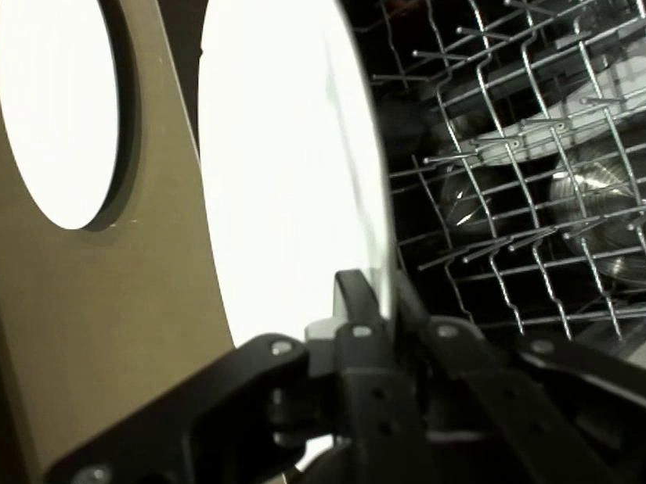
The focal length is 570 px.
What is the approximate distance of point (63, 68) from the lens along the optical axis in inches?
15.10

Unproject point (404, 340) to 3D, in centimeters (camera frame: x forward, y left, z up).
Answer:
(15.0, -2.1, -2.5)

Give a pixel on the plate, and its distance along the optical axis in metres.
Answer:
(292, 155), 0.211 metres

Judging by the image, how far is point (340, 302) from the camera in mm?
156

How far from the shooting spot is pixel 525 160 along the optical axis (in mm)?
535

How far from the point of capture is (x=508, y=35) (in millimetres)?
518

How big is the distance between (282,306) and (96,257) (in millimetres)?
247

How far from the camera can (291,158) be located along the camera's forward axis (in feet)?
0.70

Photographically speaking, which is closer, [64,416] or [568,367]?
[568,367]

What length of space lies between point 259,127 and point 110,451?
16.1 cm

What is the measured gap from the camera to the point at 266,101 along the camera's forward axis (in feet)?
0.71

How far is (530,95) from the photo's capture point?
528mm

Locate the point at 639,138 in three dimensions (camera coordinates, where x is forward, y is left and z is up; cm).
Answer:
(48.8, -25.2, 8.3)

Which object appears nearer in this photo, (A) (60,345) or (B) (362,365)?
(B) (362,365)

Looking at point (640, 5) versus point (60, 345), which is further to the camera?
point (60, 345)

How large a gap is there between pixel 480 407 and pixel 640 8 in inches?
17.14

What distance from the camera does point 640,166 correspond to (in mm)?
496

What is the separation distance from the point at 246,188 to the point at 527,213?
1.217 ft
